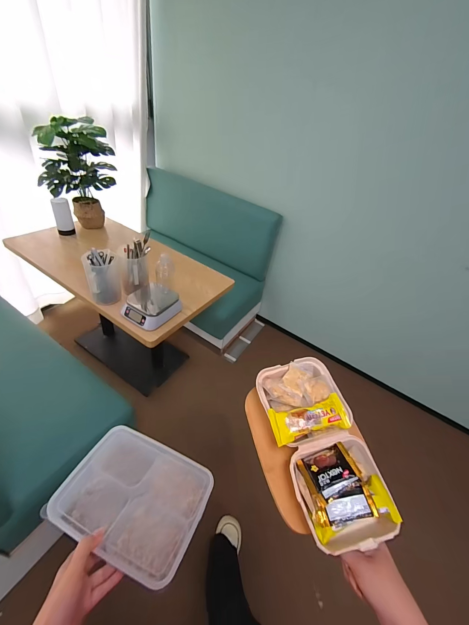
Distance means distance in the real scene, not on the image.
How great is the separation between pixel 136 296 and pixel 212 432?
765 millimetres

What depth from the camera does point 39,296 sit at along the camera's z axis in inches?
71.82

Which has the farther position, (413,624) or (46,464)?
(46,464)

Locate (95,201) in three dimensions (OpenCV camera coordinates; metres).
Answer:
(-0.803, -0.640, 1.555)

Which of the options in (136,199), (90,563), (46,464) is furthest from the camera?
(136,199)

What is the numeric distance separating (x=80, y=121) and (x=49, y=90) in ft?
0.886

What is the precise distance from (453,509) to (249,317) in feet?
5.754

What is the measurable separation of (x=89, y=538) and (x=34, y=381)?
742 mm

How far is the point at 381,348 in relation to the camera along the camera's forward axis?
2043mm

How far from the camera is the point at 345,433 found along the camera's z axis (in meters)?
0.463

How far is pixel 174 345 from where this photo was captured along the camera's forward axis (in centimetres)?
183.8

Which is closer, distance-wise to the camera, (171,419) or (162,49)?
(171,419)

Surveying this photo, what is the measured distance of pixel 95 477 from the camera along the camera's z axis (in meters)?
0.475

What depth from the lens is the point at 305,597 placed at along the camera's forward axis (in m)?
1.083

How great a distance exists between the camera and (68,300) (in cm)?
204.8

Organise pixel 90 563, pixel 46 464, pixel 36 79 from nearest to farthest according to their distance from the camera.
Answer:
pixel 90 563 → pixel 46 464 → pixel 36 79

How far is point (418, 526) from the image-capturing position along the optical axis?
1.734 metres

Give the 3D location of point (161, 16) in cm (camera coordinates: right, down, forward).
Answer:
(-41.5, -167.7, 152.4)

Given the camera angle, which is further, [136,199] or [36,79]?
[136,199]

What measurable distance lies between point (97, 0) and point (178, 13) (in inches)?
16.56

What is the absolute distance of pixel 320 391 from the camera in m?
0.494

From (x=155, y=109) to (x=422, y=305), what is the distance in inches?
87.10

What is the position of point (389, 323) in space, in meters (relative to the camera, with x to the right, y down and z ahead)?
(1.138, 0.083, 1.973)
